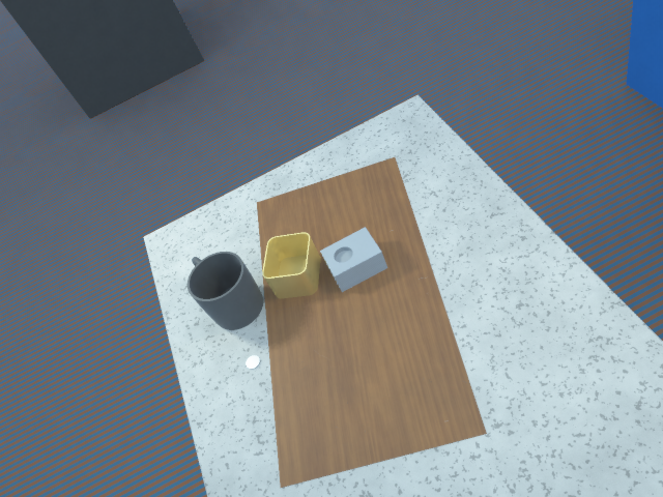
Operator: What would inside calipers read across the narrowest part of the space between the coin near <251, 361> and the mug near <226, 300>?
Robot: 5 centimeters
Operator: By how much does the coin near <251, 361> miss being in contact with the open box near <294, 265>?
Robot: 9 centimeters
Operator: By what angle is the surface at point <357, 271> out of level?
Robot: 89°
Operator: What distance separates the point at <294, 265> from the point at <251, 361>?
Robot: 16 centimeters
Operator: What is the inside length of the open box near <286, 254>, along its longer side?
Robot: 7 centimeters
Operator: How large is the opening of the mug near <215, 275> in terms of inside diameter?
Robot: 8 centimeters
